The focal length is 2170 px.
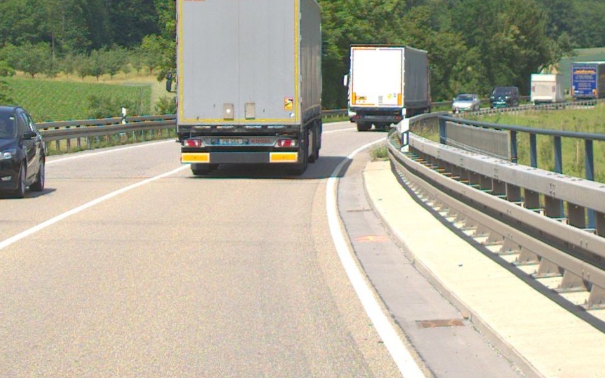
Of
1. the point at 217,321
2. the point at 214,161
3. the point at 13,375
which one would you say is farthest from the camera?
the point at 214,161

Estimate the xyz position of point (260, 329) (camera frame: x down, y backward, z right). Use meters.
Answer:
(0.97, -15.07, -0.29)

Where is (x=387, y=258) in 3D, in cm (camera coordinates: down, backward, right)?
(70, -2215, 86)

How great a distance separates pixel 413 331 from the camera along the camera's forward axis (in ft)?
49.6

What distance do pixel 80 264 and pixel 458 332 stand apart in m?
6.37

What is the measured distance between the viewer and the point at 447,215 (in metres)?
27.8

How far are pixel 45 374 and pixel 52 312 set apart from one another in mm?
3721

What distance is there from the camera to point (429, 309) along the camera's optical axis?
16779mm

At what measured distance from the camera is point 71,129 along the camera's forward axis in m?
61.3

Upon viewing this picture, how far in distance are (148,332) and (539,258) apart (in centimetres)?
523

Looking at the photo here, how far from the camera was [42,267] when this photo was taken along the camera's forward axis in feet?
66.7

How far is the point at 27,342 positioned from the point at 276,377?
2.28 metres

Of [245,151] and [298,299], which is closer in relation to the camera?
[298,299]

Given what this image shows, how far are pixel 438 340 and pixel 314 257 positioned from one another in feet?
24.7

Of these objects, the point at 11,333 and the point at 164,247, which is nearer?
the point at 11,333

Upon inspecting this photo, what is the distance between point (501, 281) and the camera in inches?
708

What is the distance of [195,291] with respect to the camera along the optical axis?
59.5 ft

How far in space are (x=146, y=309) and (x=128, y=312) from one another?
20 centimetres

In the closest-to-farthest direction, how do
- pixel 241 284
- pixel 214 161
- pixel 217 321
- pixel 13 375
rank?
1. pixel 13 375
2. pixel 217 321
3. pixel 241 284
4. pixel 214 161

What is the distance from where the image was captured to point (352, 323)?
15.8 m

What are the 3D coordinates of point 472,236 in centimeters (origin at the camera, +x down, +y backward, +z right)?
(51, -2367, 183)

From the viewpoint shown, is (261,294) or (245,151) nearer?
(261,294)

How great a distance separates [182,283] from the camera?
61.8 ft
